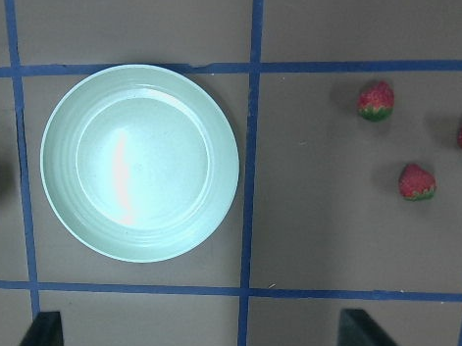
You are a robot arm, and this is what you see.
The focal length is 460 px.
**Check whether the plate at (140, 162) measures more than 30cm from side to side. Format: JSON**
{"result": false}

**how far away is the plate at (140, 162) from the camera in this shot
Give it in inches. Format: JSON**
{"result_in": 18.6}

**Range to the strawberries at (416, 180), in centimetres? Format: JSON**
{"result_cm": 43.7}

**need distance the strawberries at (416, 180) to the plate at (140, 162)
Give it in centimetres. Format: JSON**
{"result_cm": 26.8}

